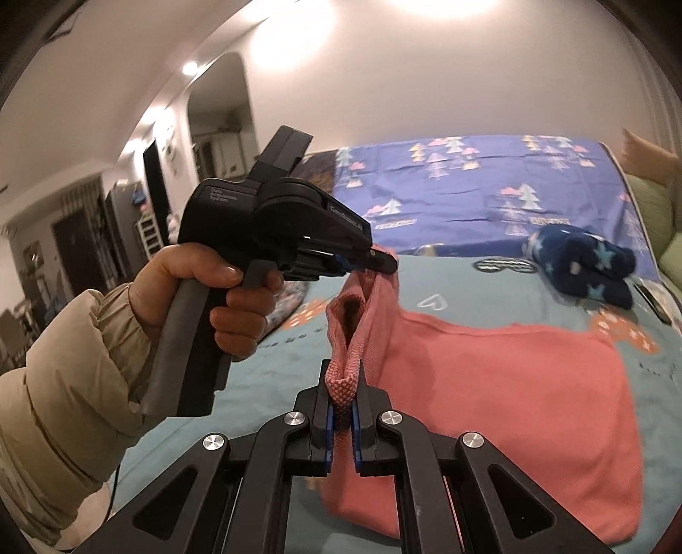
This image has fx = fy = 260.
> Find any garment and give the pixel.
(510, 383)
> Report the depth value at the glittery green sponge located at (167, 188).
There isn't a glittery green sponge in this view.
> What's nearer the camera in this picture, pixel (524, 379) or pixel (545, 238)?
Pixel (524, 379) and pixel (545, 238) differ in depth, and the closer of them is pixel (524, 379).
